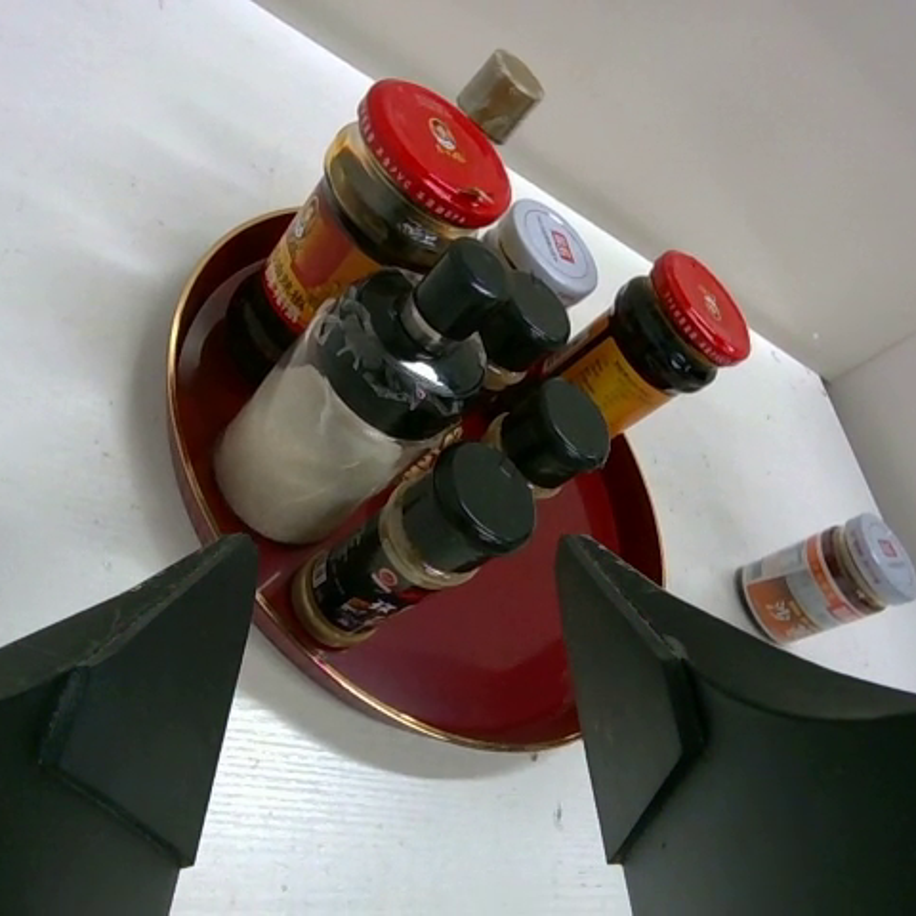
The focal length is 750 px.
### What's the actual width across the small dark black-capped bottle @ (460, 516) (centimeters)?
3.4 centimeters

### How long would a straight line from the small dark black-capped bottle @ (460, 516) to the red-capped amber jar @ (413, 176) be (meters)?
0.118 meters

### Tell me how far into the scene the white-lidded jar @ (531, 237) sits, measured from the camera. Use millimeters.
368 millimeters

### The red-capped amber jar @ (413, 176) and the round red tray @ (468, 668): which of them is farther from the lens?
the round red tray

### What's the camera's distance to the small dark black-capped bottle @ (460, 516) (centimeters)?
22.7 centimeters

